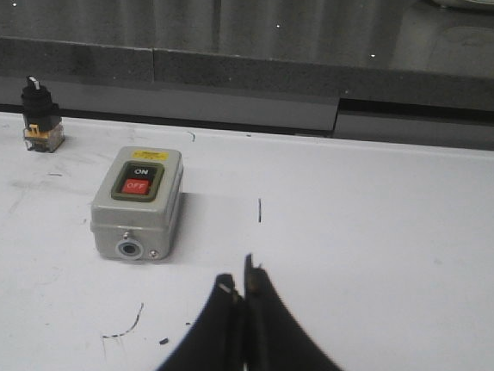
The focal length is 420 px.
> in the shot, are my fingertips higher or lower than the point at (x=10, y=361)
Higher.
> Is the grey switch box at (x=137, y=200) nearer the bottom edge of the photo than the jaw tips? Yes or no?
No.
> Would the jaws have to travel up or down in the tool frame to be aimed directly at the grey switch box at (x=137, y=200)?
Down.
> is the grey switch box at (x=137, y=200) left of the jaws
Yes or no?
Yes.
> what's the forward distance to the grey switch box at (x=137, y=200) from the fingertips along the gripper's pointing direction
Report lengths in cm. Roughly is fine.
Approx. 19 centimeters.
